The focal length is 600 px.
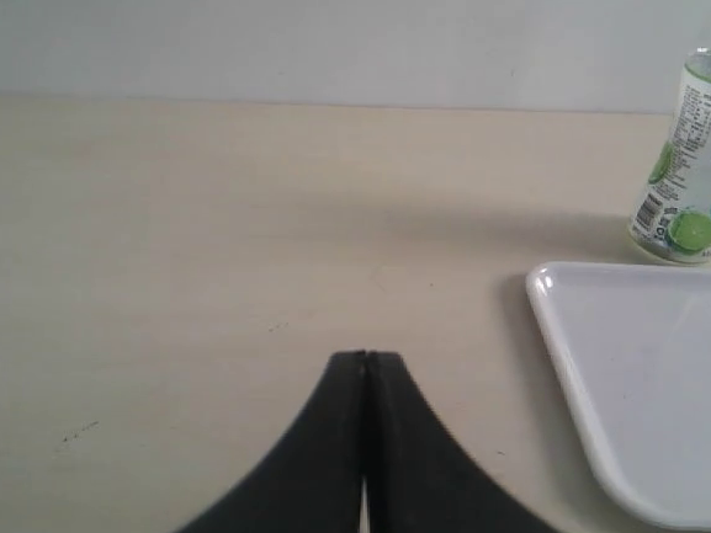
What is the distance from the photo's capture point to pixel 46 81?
2.057ft

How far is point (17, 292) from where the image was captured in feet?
1.297

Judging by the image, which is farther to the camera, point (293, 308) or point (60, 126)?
point (60, 126)

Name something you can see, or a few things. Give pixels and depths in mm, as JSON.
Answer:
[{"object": "bottle", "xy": [709, 153], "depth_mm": 407}, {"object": "tray", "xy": [564, 339], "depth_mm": 382}]

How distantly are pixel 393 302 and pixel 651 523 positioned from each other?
0.188m

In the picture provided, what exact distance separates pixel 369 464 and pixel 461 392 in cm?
25.4

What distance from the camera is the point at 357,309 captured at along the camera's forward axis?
1.307 feet

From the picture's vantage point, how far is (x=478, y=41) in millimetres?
624

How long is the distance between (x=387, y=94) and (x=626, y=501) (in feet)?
1.570

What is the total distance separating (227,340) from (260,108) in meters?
0.346

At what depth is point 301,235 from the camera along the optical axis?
0.462 metres

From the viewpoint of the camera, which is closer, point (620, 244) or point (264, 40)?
point (620, 244)

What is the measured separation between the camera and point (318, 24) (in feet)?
1.978

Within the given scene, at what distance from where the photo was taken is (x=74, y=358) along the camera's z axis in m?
0.354

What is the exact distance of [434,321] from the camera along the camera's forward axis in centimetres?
39.3

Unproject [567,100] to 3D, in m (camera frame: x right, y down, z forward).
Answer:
(0.238, -0.187, 0.672)

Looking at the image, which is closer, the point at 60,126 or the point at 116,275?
the point at 116,275

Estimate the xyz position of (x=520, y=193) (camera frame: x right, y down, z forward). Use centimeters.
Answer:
(14.6, -6.4, 53.0)
